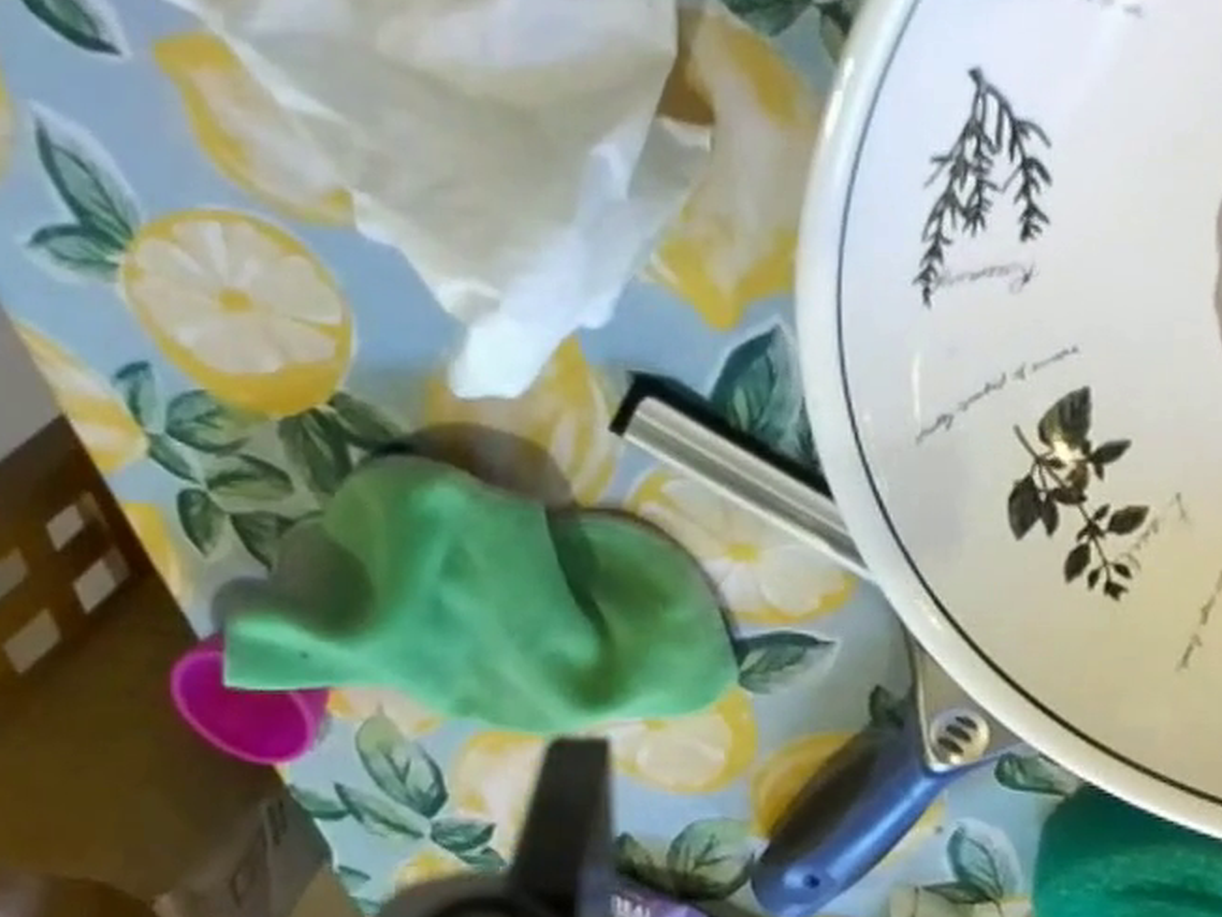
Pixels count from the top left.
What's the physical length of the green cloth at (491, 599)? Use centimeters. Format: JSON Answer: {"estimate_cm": 17.4}
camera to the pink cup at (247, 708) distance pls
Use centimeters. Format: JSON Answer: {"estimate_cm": 54.3}
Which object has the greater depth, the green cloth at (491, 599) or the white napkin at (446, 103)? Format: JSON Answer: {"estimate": "green cloth"}
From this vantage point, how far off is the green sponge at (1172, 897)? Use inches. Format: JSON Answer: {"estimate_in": 18.4}
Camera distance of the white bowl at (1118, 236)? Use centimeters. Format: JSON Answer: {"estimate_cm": 34.9}
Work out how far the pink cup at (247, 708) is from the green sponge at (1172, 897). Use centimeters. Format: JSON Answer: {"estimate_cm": 35.5}
